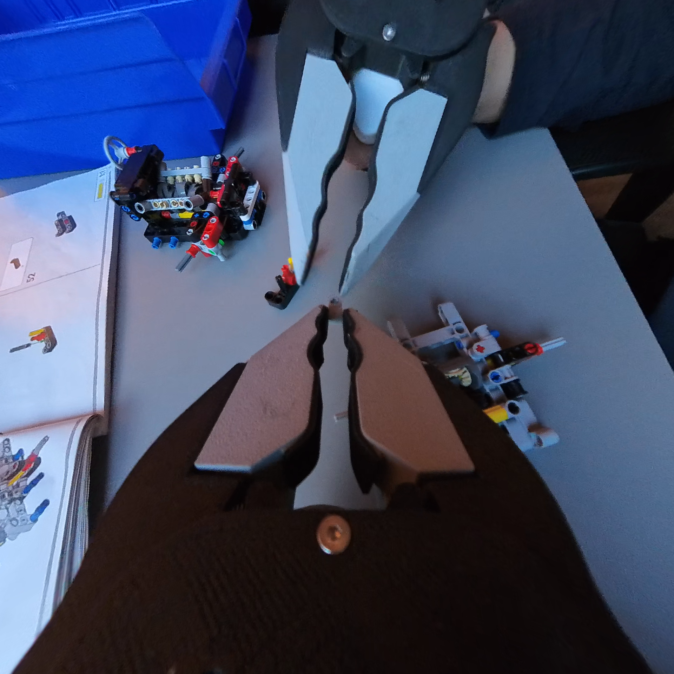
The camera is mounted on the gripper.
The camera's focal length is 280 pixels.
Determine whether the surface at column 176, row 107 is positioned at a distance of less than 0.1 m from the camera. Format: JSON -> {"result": false}
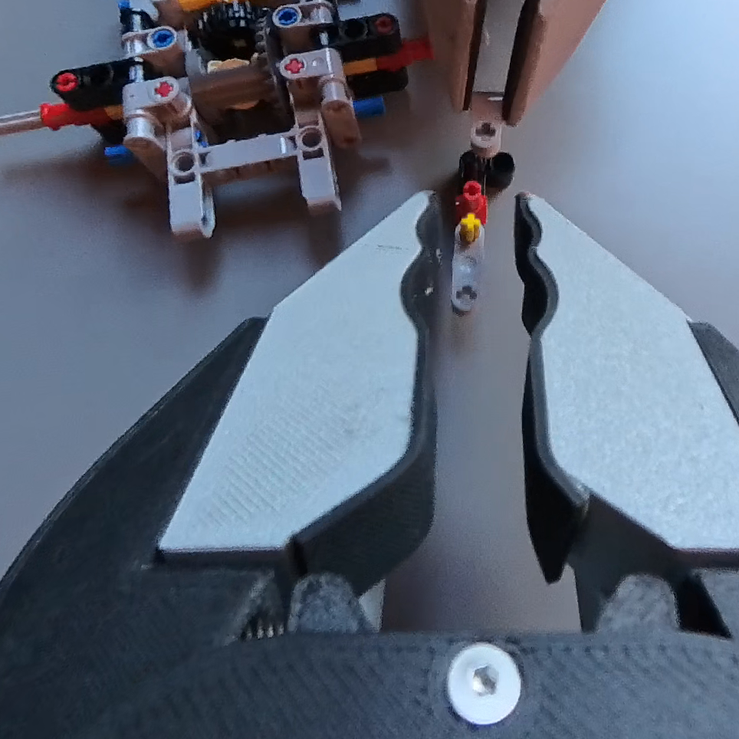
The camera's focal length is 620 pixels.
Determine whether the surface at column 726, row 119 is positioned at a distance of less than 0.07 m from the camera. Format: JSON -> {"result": false}
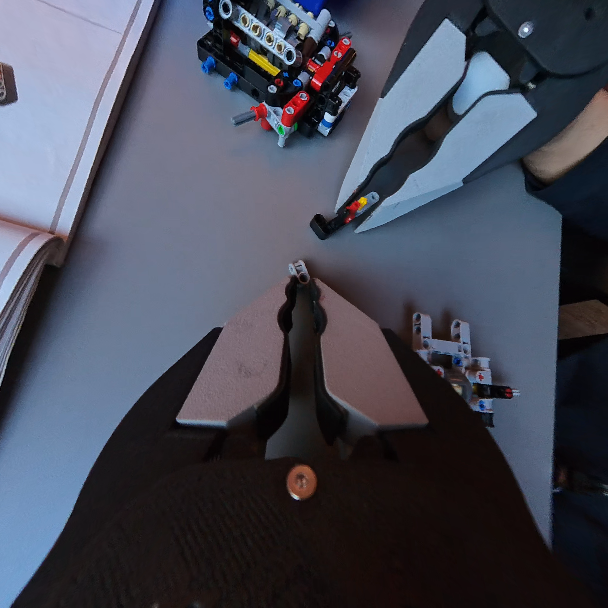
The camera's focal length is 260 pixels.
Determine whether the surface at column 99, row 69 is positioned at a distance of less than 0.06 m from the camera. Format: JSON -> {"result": false}
